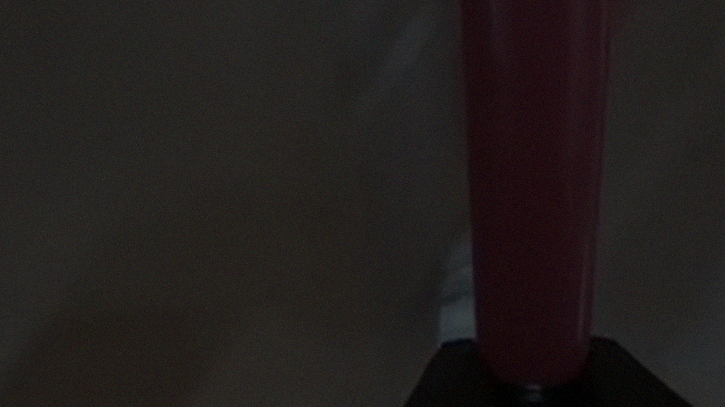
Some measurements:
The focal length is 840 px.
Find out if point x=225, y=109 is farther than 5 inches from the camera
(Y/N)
Y
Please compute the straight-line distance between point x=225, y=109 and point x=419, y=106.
~2.3 inches
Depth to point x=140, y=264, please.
~9.3 inches
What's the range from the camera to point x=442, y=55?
~9.9 inches
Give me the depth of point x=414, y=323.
~10.5 inches
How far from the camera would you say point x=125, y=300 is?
~9.3 inches
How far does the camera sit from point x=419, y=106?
~10.0 inches
